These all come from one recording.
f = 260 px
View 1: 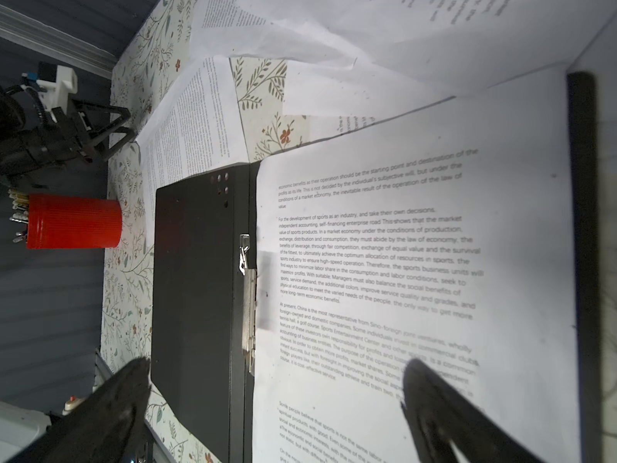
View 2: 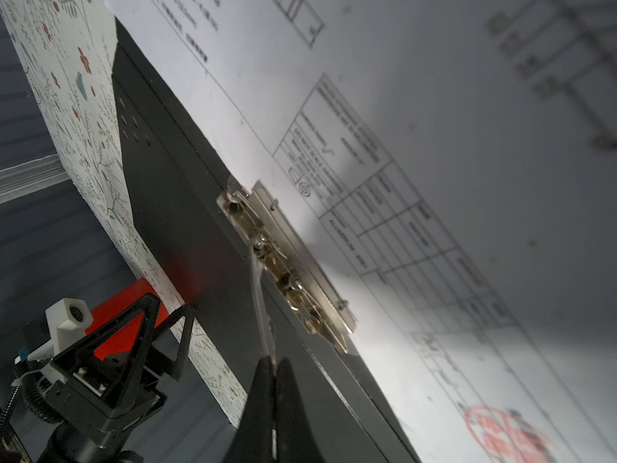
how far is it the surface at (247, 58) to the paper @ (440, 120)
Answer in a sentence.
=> I get 2.3 in.
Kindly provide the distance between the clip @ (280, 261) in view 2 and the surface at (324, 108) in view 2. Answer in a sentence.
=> The distance is about 2.7 in.
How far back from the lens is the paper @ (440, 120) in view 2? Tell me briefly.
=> 2.3 in or so.
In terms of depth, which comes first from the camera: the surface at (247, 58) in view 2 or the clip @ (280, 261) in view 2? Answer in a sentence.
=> That would be the surface at (247, 58) in view 2.
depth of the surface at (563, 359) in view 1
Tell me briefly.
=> 5.3 in.
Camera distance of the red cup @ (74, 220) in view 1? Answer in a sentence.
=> I'd say 18.4 in.
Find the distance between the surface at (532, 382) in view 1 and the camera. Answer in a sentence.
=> I'd estimate 5.5 in.
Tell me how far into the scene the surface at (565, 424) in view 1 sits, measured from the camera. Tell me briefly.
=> About 5.3 in.
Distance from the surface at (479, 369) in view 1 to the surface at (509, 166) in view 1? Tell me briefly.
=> Approximately 4.0 in.
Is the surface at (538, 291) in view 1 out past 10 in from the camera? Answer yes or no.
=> No.
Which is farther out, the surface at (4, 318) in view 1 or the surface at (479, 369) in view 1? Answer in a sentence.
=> The surface at (4, 318) in view 1 is the more distant one.
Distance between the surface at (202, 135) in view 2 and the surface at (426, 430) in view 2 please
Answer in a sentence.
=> The distance is about 6.1 in.
